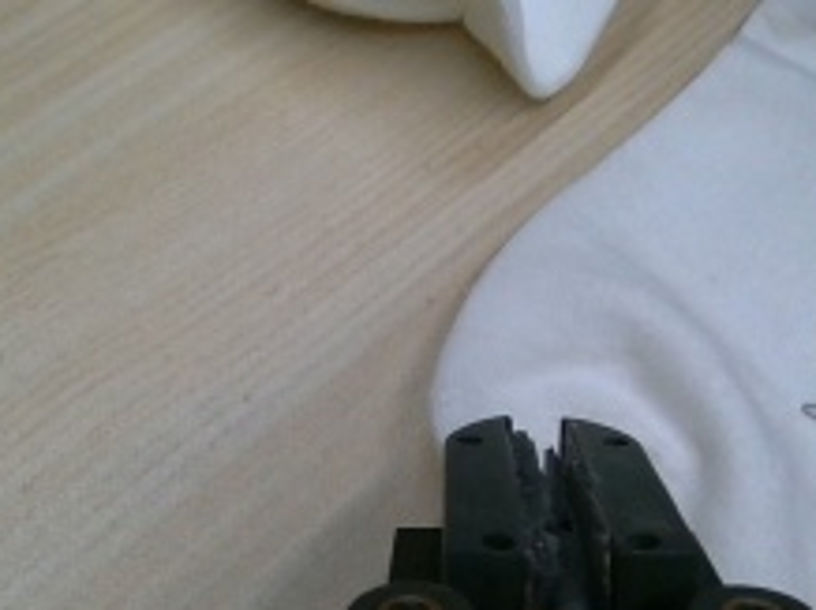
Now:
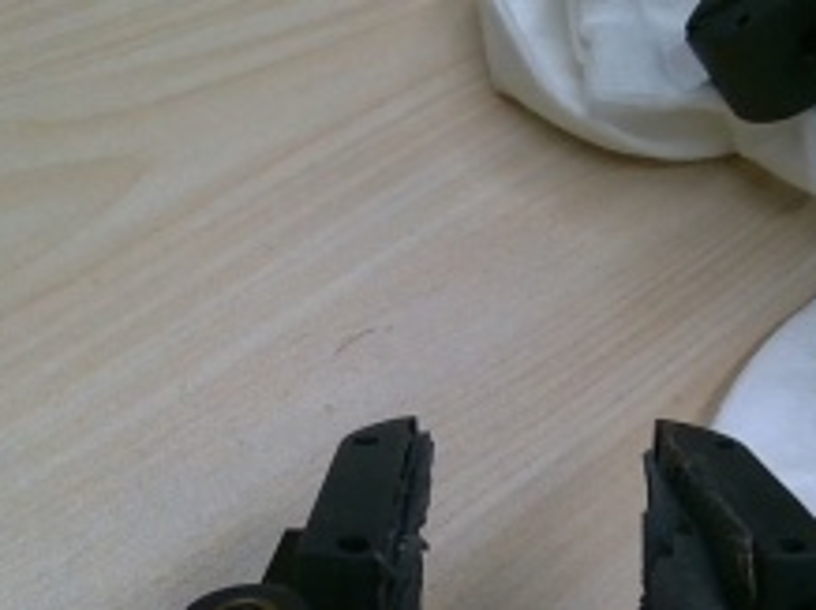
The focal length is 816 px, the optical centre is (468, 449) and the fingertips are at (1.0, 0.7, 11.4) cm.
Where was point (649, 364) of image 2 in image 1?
[397, 263]
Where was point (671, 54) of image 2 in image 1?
out of view
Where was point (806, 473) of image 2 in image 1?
[571, 365]
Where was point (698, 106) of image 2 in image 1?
out of view
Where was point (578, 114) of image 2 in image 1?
out of view
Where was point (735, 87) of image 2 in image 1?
out of view
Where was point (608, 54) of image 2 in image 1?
out of view
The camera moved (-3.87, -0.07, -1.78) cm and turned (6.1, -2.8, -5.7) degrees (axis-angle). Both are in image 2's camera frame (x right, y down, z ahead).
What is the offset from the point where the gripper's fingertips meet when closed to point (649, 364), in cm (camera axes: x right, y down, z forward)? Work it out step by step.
Same point in image 1: (397, 263)
Lens distortion: small
Corrected for the turn = (397, 263) rotated by (-6.1, 2.8, 5.7) degrees = (452, 349)
Disparity in x = 452 - 649 = -197 px
Pixels from centre = 452 - 468 = -16 px
Depth = (focal length * move right - pixels from centre * move ahead) / disparity = (816 * (-3.87) - (-16) * (-1.78)) / (-197) = (-3157.92 - 28.48) / (-197) = -3186.4 / (-197) = 16.2 cm
Right of the camera = (x - centre x) * depth / focal length = (649 - 468) * 16.2 / 816 = 3.6 cm
Down from the camera = (y - centre y) * depth / focal length = (364 - 449) * 16.2 / 816 = -1.7 cm
Offset = (right, down, depth) - fingertips = (3.6, -1.7, 16.2) - (1.0, 0.7, 11.4) = (2.6, -2.4, 4.8) cm
If I closed now, would that point be between the fingertips? no
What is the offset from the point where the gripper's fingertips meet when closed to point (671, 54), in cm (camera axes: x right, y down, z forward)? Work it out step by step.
Same point in image 1: out of view, so can't triangulate
Depth ~ 17.2 cm
Right of the camera = (x - centre x) * depth / focal length = (671 - 468) * 17.2 / 816 = 4.3 cm
Down from the camera = (y - centre y) * depth / focal length = (54 - 449) * 17.2 / 816 = -8.3 cm
Offset = (right, down, depth) - fingertips = (4.3, -8.3, 17.2) - (1.0, 0.7, 11.4) = (3.3, -9.0, 5.8) cm
If I closed now, would that point be between the fingertips? no
